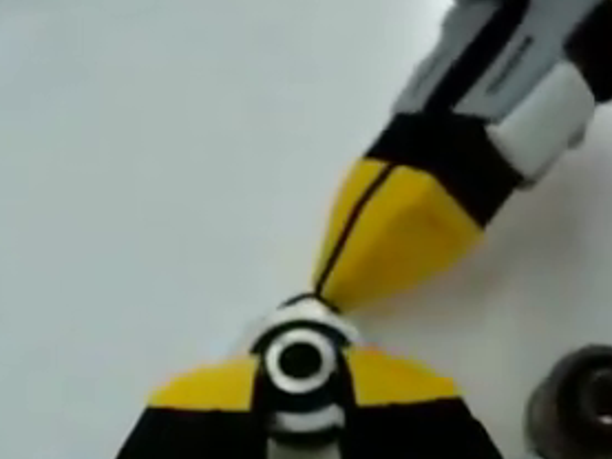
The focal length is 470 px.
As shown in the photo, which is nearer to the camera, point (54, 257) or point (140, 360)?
point (140, 360)

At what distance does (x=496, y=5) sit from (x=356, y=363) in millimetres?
133

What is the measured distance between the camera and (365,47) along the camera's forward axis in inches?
11.13

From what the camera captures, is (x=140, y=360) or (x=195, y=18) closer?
(x=140, y=360)

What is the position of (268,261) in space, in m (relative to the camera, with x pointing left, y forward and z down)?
(0.014, 0.180, 0.012)

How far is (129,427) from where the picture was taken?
0.14m

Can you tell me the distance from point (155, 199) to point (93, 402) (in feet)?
0.32

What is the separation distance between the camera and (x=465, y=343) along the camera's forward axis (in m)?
0.15

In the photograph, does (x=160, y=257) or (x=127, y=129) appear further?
(x=127, y=129)

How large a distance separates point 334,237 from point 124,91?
19.5cm

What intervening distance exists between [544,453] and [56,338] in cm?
17.0

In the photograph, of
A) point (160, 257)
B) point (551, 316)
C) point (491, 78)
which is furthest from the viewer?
point (160, 257)

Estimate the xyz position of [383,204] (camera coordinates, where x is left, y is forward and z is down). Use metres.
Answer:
(-0.022, 0.131, -0.007)

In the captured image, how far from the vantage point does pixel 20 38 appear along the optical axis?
359mm

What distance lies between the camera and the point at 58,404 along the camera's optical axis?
14.1cm

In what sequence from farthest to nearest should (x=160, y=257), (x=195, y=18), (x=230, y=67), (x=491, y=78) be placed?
1. (x=195, y=18)
2. (x=230, y=67)
3. (x=160, y=257)
4. (x=491, y=78)

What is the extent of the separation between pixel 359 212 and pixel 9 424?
0.14 metres

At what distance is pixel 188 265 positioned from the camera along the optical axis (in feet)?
0.59

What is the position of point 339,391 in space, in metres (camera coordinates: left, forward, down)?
(-0.009, 0.116, 0.042)

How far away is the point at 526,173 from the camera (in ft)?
0.39

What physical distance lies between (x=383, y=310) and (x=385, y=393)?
0.07 m

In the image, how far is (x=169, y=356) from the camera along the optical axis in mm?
155

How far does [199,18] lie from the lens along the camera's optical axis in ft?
1.10
